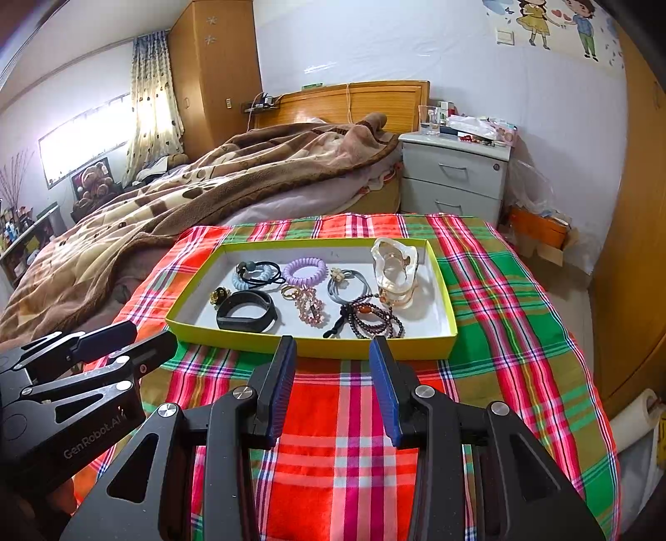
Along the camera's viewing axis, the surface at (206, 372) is 20.6 cm out.
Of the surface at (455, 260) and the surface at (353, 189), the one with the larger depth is the surface at (353, 189).
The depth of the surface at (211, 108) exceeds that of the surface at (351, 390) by 130.8 cm.
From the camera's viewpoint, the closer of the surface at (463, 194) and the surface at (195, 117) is the surface at (463, 194).
